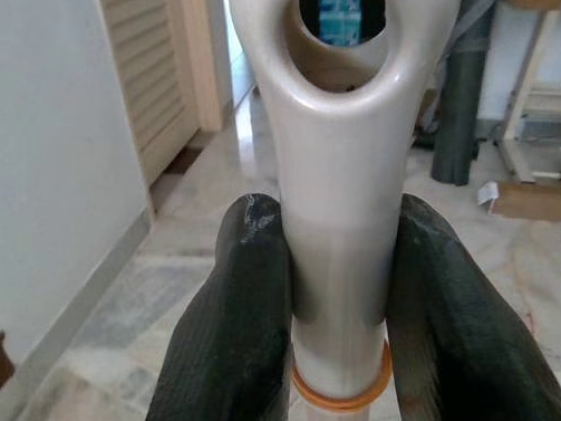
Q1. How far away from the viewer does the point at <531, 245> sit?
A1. 1176 mm.

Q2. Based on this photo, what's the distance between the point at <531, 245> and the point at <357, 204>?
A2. 1288 mm.

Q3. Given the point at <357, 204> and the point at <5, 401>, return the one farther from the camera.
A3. The point at <5, 401>.

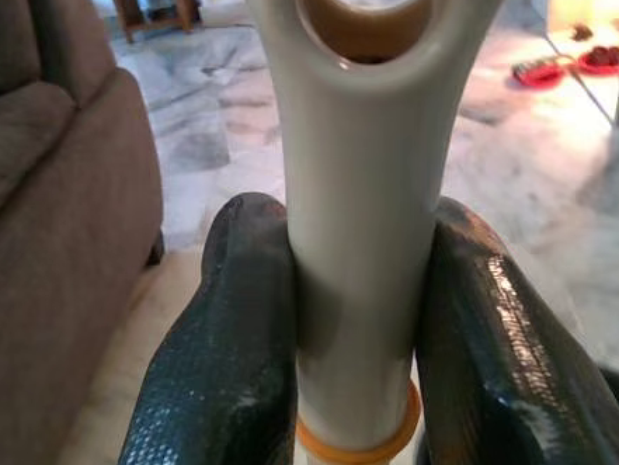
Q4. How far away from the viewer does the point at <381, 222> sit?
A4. 72 mm.

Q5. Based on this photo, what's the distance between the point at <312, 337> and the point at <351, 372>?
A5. 10 mm.

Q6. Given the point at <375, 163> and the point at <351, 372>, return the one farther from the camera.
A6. The point at <351, 372>.

